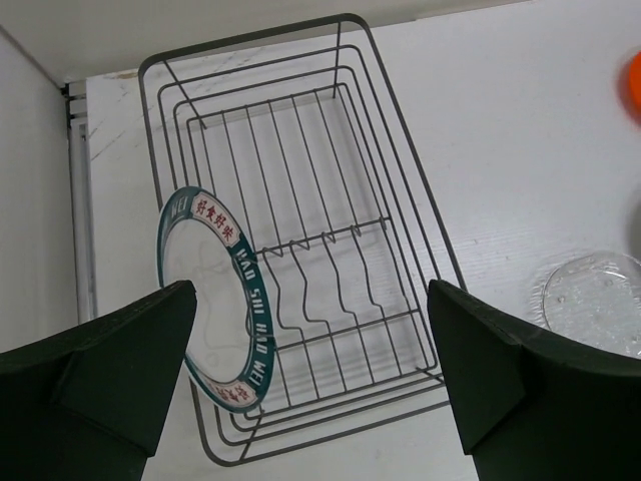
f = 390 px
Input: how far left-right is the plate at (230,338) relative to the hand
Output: Probably 8.5 cm to the left.
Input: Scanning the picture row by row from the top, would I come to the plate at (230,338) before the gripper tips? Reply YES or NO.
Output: NO.
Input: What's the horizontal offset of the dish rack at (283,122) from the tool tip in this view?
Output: Something like 4.4 cm to the left.
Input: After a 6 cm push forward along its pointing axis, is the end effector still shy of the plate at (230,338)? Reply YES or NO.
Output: YES
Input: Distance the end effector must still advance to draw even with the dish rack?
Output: About 36.1 cm, forward only.
